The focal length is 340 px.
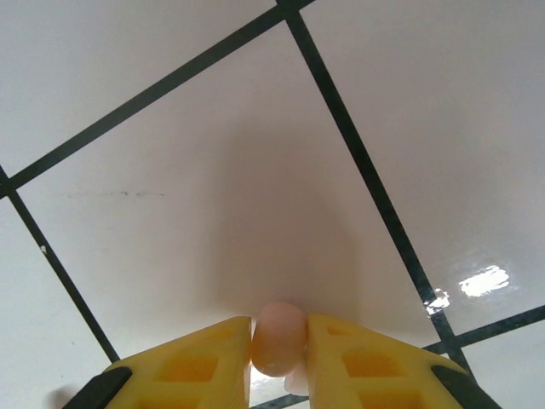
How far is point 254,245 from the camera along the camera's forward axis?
0.096 meters

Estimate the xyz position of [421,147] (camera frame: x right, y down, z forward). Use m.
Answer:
(0.038, -0.015, 0.085)

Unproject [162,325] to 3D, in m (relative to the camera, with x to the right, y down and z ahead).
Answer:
(-0.035, 0.037, 0.107)

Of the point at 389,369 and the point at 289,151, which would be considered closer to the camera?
the point at 389,369

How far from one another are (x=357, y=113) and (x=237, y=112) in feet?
0.102

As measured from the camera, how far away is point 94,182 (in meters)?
0.100

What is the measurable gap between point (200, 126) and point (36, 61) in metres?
0.052

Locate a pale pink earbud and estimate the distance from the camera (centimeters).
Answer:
(278, 336), 8.6 centimeters

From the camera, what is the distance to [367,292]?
0.309 ft

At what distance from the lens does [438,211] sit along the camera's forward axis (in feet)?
0.286

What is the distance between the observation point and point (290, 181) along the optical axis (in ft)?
0.299

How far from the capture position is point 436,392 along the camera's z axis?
0.055 metres

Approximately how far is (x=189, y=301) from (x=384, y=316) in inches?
2.28

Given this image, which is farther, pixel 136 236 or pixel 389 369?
pixel 136 236

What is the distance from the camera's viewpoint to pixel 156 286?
0.341ft

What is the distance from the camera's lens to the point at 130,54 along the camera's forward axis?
0.297ft

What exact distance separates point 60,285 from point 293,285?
76 millimetres
